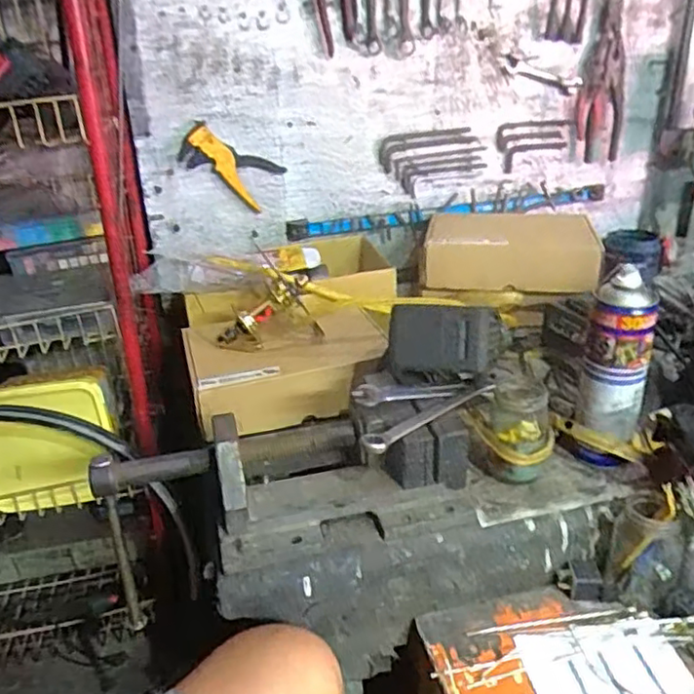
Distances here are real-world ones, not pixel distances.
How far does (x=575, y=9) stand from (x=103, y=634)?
1.392 m

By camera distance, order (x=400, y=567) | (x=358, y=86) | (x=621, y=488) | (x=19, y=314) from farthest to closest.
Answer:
(x=358, y=86), (x=19, y=314), (x=621, y=488), (x=400, y=567)

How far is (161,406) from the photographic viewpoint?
126.4 centimetres

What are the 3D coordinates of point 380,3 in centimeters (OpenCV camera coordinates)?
(5.3, -54.1, 101.8)

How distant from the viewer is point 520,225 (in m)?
1.118

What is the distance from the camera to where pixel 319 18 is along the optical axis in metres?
1.018

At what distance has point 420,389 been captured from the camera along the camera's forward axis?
70.5 centimetres

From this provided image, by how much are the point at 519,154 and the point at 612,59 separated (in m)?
0.220

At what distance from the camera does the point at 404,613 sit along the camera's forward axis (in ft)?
2.107

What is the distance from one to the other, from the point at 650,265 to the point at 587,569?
2.283 feet

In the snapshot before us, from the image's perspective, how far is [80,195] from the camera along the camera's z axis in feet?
3.547

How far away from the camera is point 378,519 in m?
0.653

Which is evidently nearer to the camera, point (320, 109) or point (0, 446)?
point (0, 446)

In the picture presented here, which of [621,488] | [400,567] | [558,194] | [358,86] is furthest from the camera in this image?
[558,194]

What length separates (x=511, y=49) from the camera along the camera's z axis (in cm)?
113.1

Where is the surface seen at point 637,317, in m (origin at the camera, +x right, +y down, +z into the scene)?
(0.293, -0.030, 0.651)

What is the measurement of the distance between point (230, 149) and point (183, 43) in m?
0.171

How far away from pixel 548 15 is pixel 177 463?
38.67 inches

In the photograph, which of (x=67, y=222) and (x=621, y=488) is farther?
(x=67, y=222)

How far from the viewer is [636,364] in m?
0.673

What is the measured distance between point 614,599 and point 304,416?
404mm

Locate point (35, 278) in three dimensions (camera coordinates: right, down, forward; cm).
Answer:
(-46.3, -10.2, 96.2)

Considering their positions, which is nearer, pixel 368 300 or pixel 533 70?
pixel 368 300
